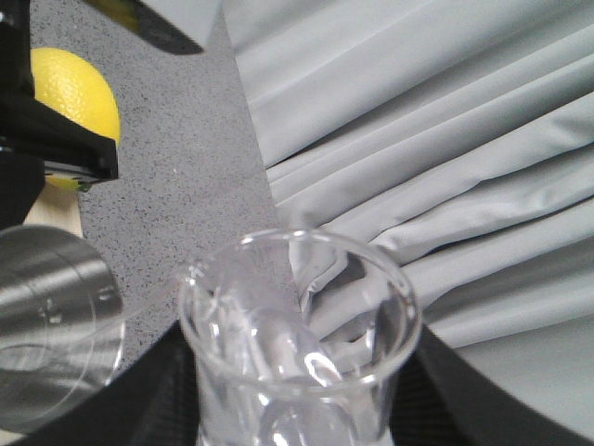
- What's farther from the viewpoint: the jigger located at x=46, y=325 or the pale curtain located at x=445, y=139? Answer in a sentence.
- Comparing how far the jigger located at x=46, y=325 and the pale curtain located at x=445, y=139 are from the camera, the farther is the pale curtain.
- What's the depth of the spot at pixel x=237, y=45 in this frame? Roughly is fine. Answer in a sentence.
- The distance between the lens and the spot at pixel x=237, y=45 is 0.71 meters.
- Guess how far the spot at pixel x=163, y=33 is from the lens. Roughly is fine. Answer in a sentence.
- The distance from the camera to the spot at pixel x=163, y=33 is 0.13 meters.
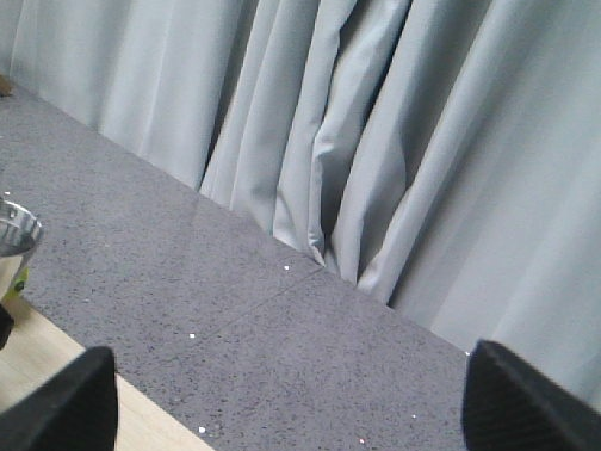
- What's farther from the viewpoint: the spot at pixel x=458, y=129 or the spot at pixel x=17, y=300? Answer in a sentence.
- Comparing how far the spot at pixel x=458, y=129 and the spot at pixel x=17, y=300 are from the camera, the farther is the spot at pixel x=458, y=129.
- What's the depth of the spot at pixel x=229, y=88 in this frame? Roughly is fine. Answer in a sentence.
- The distance between the lens and the spot at pixel x=229, y=88 is 0.75 meters.
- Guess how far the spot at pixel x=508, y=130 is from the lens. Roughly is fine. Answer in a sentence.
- The distance from the camera to the spot at pixel x=508, y=130 is 0.60 meters.
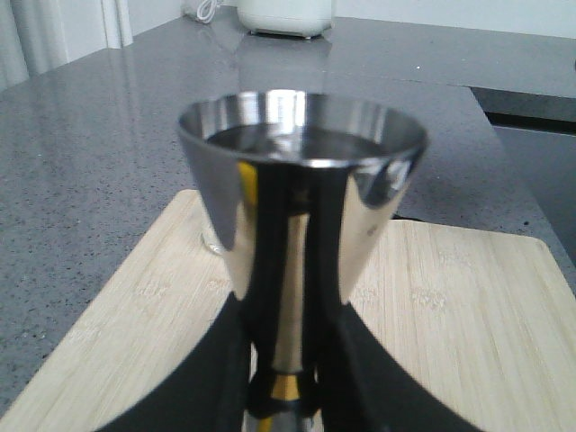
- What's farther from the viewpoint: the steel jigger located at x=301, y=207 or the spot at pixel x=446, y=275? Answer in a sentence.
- Comparing how far the steel jigger located at x=301, y=207 and the spot at pixel x=446, y=275 are from the camera, the farther is the spot at pixel x=446, y=275.
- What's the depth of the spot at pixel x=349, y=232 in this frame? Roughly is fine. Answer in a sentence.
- The distance between the lens and the spot at pixel x=349, y=232 is 0.08 meters.
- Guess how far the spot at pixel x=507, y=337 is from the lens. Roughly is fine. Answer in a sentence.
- The distance from the camera to the spot at pixel x=507, y=337 is 0.25 meters.
